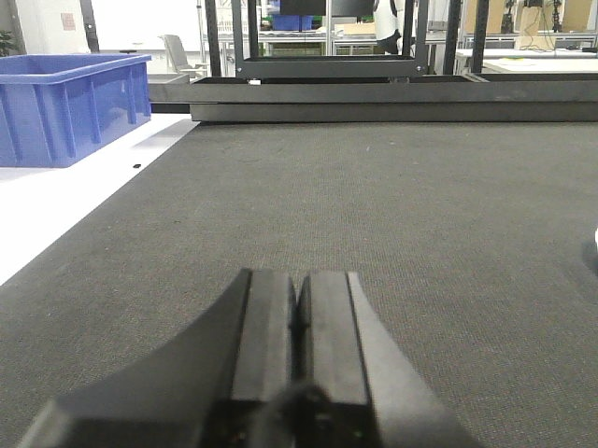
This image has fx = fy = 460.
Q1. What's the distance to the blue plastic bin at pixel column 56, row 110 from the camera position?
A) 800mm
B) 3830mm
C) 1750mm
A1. A)

